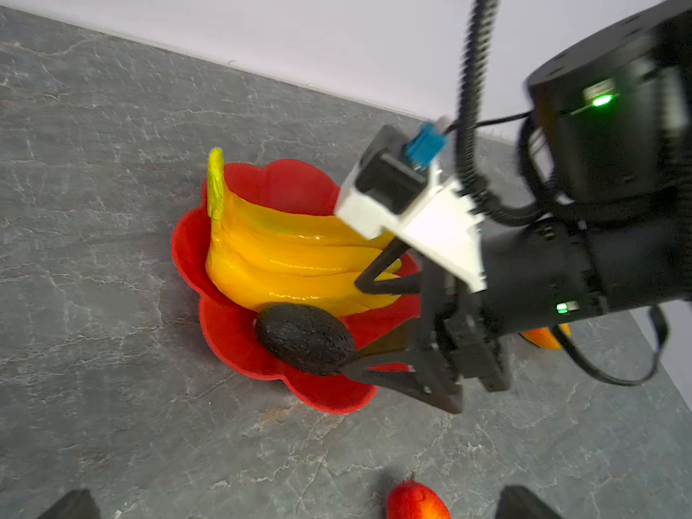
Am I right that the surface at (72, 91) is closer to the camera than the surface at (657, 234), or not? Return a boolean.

false

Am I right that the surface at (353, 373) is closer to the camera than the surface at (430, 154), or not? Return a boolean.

false

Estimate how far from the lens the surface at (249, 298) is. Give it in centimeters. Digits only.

33.0

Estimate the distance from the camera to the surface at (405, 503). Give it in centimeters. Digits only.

31.3

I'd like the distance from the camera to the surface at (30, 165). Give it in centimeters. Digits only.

33.8

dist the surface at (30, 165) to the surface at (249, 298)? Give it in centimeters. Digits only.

23.8

